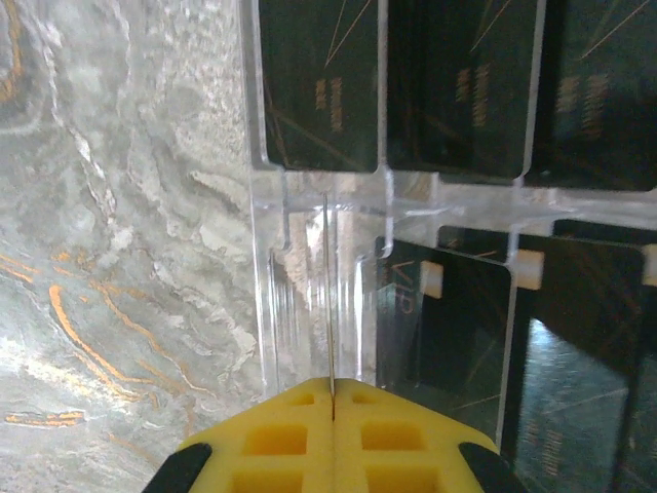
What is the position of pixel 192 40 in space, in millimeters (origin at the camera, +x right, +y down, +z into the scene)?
(-46, -69, 133)

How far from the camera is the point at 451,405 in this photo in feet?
0.443

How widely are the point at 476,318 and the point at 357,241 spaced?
5.7 centimetres

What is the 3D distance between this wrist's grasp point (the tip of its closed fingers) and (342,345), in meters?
0.082

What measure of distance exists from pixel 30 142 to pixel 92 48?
3.5 cm

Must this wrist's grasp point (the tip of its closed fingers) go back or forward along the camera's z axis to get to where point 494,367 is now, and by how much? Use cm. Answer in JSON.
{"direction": "forward", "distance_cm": 2.8}

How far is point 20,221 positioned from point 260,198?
0.078 m

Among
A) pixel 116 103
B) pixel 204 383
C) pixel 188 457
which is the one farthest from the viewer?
pixel 204 383

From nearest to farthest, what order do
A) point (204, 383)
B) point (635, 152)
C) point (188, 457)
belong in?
point (188, 457) < point (635, 152) < point (204, 383)

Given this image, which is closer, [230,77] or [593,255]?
[593,255]

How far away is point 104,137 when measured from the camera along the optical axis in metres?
0.131

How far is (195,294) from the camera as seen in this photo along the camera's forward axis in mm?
152

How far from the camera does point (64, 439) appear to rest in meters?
0.147

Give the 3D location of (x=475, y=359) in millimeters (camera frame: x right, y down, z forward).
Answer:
(46, 35, 125)

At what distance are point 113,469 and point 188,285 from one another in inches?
3.16

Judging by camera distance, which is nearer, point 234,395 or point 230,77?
point 230,77

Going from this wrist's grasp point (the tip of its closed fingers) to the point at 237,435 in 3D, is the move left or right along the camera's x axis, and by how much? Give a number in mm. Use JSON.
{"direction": "left", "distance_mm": 17}

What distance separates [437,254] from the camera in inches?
5.24

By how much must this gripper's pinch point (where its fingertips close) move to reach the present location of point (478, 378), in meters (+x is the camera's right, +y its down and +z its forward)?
(0.046, 0.006, 0.032)

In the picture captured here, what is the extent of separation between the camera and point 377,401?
0.259 feet

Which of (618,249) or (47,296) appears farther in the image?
(47,296)

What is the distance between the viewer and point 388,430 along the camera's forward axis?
0.072 m

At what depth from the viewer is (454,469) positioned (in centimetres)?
5.7

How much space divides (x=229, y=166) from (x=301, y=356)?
0.085 metres

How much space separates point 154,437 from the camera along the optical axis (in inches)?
6.27

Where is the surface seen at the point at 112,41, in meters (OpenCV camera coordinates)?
(-0.069, -0.065, 0.126)

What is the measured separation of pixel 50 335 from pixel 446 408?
13.9 cm
